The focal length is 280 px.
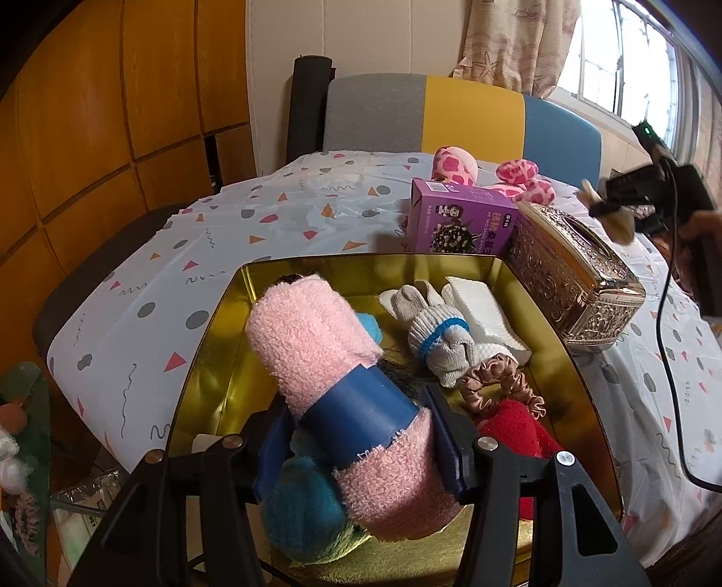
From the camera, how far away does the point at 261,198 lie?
526mm

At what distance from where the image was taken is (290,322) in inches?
3.86

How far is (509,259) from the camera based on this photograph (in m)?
0.296

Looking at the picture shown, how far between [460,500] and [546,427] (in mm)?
177

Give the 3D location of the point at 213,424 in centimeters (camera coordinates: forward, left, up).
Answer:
(18.2, 11.2, -8.5)

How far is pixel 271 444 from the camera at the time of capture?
0.254 feet

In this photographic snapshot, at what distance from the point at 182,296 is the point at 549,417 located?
430 mm

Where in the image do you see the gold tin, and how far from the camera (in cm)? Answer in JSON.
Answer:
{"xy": [375, 260], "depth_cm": 26.8}

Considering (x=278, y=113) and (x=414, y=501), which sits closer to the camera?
(x=414, y=501)

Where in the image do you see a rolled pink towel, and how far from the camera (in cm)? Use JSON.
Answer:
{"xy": [312, 334], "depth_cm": 9.8}

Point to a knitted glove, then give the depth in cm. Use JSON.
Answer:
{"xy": [433, 334], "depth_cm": 20.1}

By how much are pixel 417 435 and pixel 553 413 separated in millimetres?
171

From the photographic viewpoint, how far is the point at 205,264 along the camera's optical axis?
1.191 ft

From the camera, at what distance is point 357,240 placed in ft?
1.259

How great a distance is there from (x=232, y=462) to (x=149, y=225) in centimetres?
72.8

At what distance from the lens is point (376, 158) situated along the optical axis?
726mm

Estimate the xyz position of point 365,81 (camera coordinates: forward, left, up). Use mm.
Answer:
(781, -27, 893)

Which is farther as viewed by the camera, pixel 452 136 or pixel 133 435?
pixel 452 136

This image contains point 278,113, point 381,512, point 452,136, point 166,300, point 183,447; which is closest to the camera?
point 381,512

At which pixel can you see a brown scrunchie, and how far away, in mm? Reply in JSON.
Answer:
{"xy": [501, 379], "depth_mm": 190}

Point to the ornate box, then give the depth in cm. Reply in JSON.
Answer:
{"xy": [573, 276], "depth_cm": 19.4}

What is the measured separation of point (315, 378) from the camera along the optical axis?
92mm

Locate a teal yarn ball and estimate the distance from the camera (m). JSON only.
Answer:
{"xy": [303, 510], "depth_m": 0.084}
